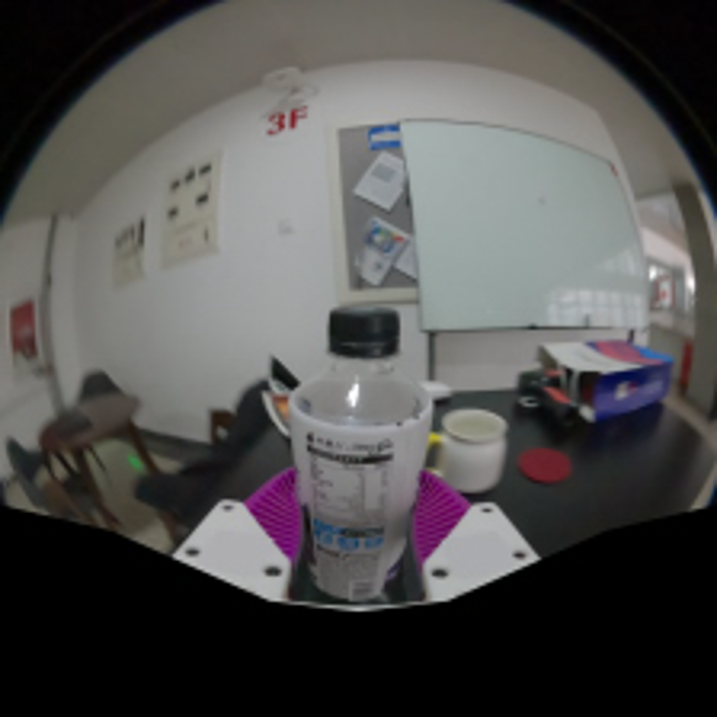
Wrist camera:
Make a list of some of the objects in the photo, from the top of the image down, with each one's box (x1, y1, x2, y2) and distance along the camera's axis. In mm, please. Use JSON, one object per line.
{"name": "whiteboard", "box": [400, 122, 647, 330], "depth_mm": 815}
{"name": "bulletin board", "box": [330, 122, 419, 304], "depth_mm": 1158}
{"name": "white paper sheet", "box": [355, 154, 407, 211], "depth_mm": 1189}
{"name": "white paper sheet", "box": [358, 218, 410, 285], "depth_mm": 1268}
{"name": "white paper sheet", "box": [394, 237, 419, 278], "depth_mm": 1268}
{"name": "black chair", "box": [134, 381, 272, 541], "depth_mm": 525}
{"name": "white mug", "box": [432, 410, 509, 493], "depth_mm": 292}
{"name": "red round coaster", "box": [519, 448, 573, 483], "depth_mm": 319}

